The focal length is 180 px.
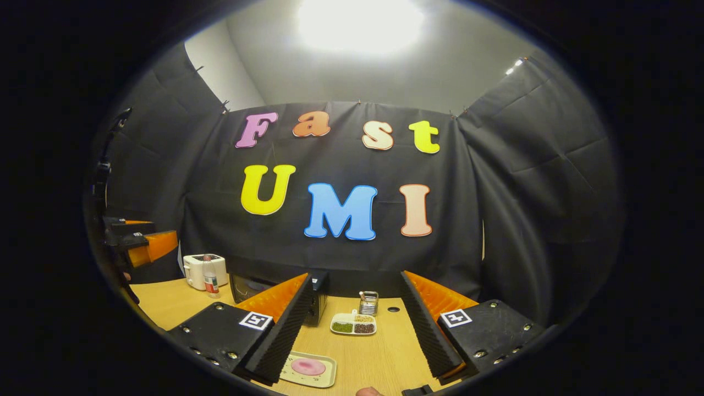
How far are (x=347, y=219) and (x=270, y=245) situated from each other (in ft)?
1.423

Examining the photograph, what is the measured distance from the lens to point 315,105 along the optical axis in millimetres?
1101

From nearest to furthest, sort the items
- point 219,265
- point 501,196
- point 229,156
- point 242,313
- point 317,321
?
point 242,313 < point 317,321 < point 219,265 < point 501,196 < point 229,156

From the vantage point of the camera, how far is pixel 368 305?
1.934ft

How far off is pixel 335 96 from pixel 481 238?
2.762 m

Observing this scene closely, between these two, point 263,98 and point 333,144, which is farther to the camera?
point 263,98

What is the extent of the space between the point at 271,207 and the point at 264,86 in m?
2.577

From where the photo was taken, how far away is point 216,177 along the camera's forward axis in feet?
2.944

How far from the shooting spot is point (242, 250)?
2.674 ft

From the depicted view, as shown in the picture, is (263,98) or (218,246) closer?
(218,246)

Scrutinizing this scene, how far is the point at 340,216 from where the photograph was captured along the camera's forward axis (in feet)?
2.751

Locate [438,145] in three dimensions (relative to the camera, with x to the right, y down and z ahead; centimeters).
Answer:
(54.1, -40.9, 98.3)

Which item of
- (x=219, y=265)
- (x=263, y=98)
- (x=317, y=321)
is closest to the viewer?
(x=317, y=321)

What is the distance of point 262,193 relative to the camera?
0.885 meters

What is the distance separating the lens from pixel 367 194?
0.869 m

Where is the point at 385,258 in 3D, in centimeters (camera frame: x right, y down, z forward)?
(15.3, 30.5, 79.7)

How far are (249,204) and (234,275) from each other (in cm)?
52.4

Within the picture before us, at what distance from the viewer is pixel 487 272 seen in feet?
2.273

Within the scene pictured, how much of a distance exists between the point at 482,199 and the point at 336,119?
1.067 m

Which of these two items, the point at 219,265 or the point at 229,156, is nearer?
the point at 219,265

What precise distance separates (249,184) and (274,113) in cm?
68.0

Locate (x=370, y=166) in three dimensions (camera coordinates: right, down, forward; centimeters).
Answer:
(8.8, -21.4, 91.6)

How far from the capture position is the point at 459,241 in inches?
31.18
